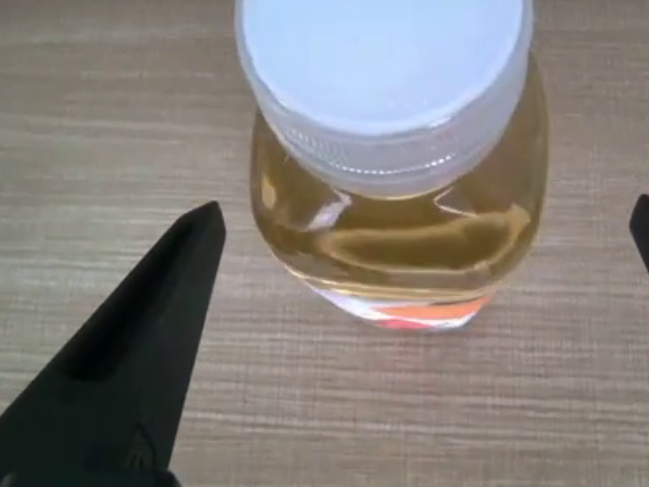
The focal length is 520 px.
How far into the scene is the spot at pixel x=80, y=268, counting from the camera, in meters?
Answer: 0.27
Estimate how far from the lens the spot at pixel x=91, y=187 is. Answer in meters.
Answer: 0.28
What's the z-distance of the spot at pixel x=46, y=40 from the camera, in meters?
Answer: 0.32
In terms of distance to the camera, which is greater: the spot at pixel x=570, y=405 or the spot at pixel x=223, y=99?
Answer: spot at pixel x=223, y=99
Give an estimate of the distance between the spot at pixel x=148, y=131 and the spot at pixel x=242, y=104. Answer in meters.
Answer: 0.05
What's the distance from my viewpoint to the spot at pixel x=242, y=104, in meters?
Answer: 0.27
